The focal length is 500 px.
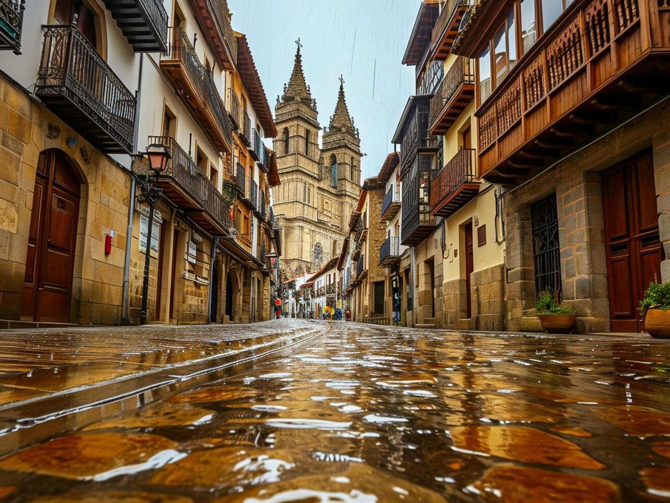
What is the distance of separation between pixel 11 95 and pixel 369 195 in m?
24.9

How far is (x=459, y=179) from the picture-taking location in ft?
42.5

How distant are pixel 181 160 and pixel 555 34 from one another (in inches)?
336

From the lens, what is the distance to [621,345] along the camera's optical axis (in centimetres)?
414

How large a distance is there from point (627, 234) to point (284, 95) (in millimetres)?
67387

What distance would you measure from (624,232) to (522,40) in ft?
13.1

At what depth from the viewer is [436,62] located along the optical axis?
16.7m

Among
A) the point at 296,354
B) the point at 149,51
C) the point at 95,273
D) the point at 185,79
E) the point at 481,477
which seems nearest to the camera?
the point at 481,477

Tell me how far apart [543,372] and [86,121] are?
794 cm

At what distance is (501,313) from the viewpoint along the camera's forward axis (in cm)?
1072

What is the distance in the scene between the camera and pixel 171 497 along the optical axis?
0.42 meters

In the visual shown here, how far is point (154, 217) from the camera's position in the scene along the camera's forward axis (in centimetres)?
1139

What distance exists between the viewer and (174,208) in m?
12.8

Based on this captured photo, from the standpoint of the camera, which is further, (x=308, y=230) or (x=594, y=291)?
(x=308, y=230)

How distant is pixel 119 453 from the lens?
557 millimetres

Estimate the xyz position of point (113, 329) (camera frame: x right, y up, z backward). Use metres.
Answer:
(-3.07, -1.08, -6.71)

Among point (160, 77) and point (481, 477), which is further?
point (160, 77)

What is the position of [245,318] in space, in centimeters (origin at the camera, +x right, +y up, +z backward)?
(-427, -319, -2338)

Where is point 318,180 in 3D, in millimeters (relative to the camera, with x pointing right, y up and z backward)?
(-2569, 10657, -74869)

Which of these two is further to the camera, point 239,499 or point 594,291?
point 594,291

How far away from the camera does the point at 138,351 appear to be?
97.3 inches

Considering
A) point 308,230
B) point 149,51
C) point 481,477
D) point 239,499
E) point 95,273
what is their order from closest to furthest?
point 239,499 → point 481,477 → point 95,273 → point 149,51 → point 308,230

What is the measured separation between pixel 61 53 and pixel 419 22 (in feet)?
44.2
